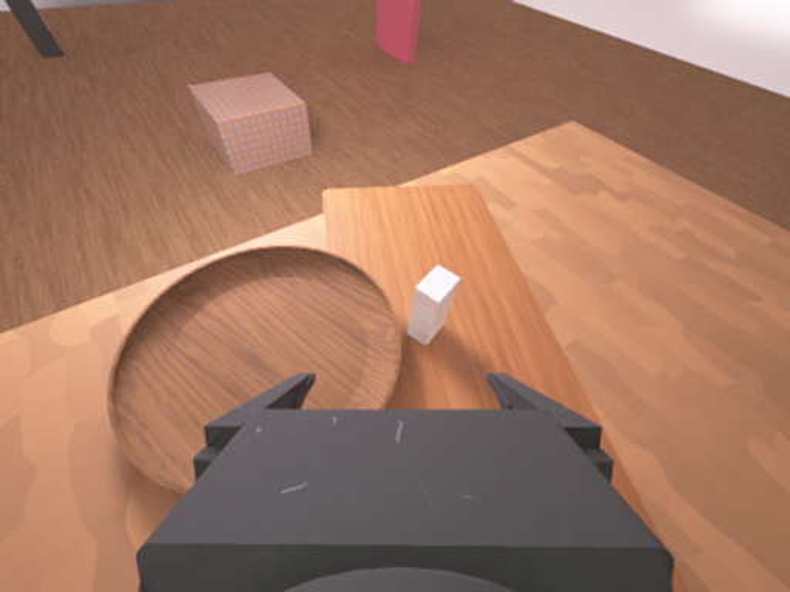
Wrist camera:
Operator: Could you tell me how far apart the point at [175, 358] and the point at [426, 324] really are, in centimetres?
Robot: 22 centimetres
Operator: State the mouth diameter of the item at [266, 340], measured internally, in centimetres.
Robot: 23 centimetres
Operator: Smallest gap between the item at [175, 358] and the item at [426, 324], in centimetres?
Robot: 1 centimetre
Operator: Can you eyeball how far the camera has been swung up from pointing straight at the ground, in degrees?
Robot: 37 degrees
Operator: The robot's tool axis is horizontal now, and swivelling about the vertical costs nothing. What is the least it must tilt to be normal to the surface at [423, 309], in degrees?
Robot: 0 degrees
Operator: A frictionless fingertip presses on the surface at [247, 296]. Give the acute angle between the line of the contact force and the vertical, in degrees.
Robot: 0 degrees
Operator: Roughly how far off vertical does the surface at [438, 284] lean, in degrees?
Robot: 90 degrees
